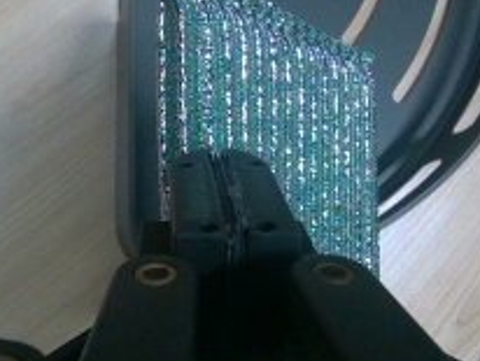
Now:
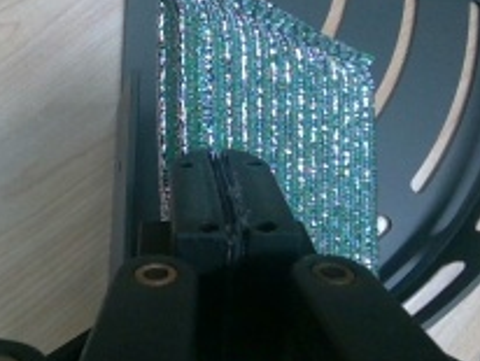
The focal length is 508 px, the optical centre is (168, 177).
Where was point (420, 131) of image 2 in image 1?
[401, 46]
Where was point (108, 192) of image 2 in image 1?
[112, 104]
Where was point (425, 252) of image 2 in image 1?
[406, 157]
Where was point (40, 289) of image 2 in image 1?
[54, 192]
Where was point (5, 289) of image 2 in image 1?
[22, 193]
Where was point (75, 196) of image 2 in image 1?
[82, 108]
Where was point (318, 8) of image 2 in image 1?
out of view
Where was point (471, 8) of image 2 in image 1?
out of view
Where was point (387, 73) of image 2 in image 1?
out of view
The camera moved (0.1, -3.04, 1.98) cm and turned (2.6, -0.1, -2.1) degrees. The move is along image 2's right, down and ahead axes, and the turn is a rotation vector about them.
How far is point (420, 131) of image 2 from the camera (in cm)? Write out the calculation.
Same point in image 1: (401, 46)
Lens distortion: small
Corrected for the turn = (401, 46) rotated by (-2.6, 0.1, 2.1) degrees = (404, 79)
Parallax in y = 79 - 131 = -52 px
Pixels from centre = 79 - 177 = -98 px
Depth = (focal length × move down - pixels from centre × move ahead) / parallax = (508 × (-3.04) - (-98) × 1.98) / (-52) = (-1544.32 - (-194.04)) / (-52) = -1350.28 / (-52) = 26.0 cm
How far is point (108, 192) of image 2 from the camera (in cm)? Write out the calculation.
Same point in image 1: (112, 104)
Lens distortion: small
Corrected for the turn = (112, 104) rotated by (-2.6, 0.1, 2.1) degrees = (115, 125)
Parallax in y = 125 - 192 = -67 px
Pixels from centre = 125 - 177 = -52 px
Depth = (focal length × move down - pixels from centre × move ahead) / parallax = (508 × (-3.04) - (-52) × 1.98) / (-67) = (-1544.32 - (-102.96)) / (-67) = -1441.36 / (-67) = 21.5 cm
